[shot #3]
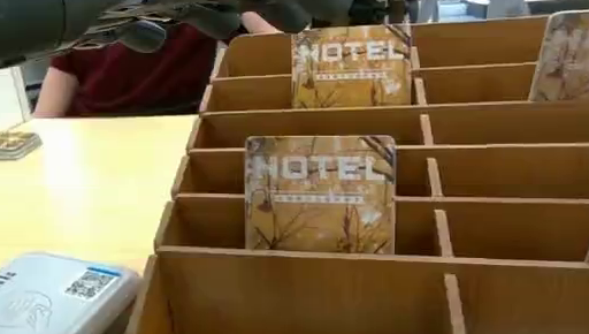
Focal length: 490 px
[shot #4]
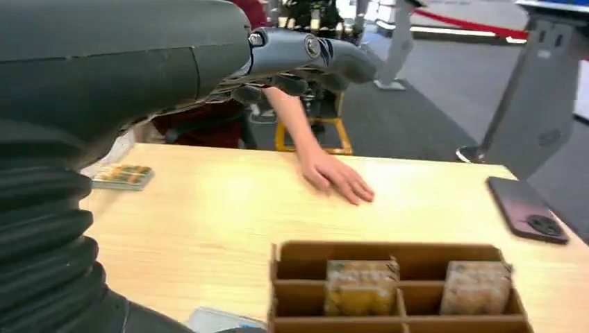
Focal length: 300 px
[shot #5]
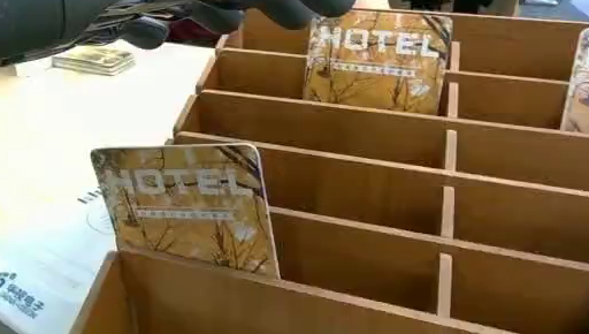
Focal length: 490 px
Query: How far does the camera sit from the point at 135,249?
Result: ~0.160m.
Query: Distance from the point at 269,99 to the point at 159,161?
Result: ~0.069m.
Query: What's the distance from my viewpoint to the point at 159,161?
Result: ~0.144m.
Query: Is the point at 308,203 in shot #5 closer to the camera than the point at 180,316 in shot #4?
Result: Yes.
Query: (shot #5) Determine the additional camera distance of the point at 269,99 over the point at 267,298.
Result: ~0.049m.
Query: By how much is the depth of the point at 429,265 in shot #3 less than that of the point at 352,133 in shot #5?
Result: 0.041m.
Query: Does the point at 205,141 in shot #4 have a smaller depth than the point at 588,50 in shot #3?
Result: No.
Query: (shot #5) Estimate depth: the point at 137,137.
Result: ~0.391m.
